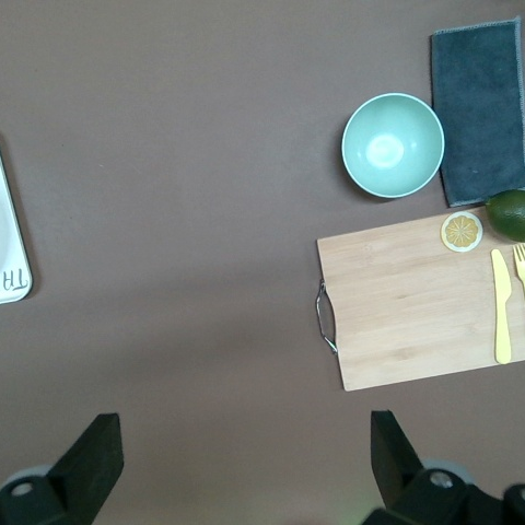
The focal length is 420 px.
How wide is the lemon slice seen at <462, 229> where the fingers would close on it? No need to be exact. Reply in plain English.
Best guess: 2in.
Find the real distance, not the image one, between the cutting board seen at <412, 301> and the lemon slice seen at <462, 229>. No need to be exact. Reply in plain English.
Looks like 5in.
